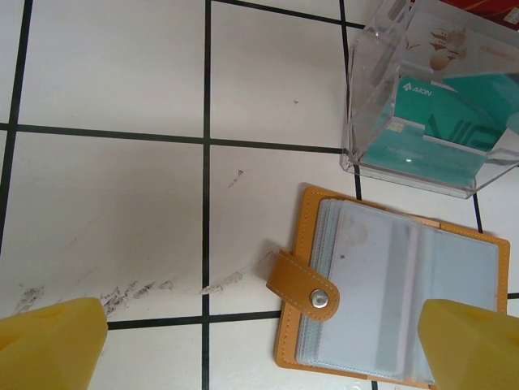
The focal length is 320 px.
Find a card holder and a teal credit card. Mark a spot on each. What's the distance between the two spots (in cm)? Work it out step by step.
Card holder: at (368, 340), depth ≈ 18.2 cm
Teal credit card: at (439, 121), depth ≈ 19.7 cm
Gap in the image plane ≈ 13.8 cm
Depth gap = 19.7 - 18.2 = 1.5 cm
Distance = √(gap in the image plane² + depth gap²) = √(13.8² + 1.5²) = 13.9 cm
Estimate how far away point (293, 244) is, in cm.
19.2
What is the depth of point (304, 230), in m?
0.19
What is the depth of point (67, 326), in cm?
7.8
